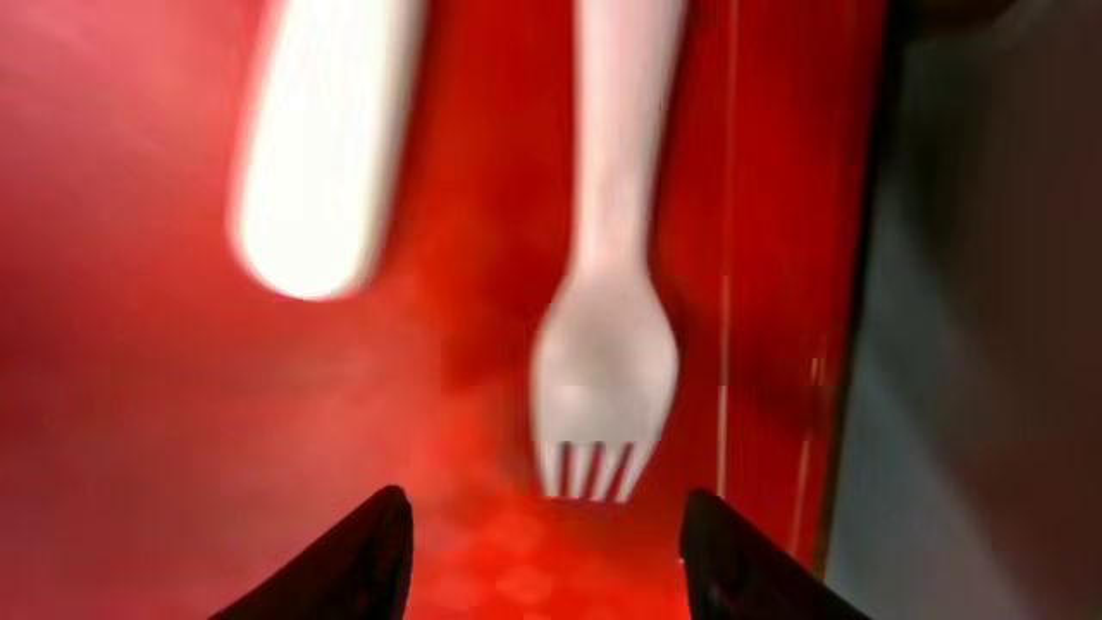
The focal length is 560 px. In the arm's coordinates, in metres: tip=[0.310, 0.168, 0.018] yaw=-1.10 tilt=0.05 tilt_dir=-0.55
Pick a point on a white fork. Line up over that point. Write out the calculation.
White fork: at (606, 347)
Spot straight below the gripper: (541, 439)
Gap right in the picture ≈ 0.012 m
Gap up in the picture ≈ 0.023 m
Picture right, in the arm's axes = (cos(yaw), sin(yaw)) = (cos(-1.10), sin(-1.10)) = (0.454, -0.891)
Picture up, in the arm's axes = (-sin(yaw), cos(yaw)) = (0.891, 0.454)
Move = gap right × picture right + gap up × picture up = 0.012 × (0.454, -0.891) + 0.023 × (0.891, 0.454) = (0.026, 0.000) m
Goal = tip + move = (0.310, 0.168) + (0.026, 0.000) = (0.336, 0.168) m
Distance to move = √(0.026² + 0.000²) = 0.026 m
Lined up before the move (within 0.02 m)? 0.026 ≥ 0.02, so no
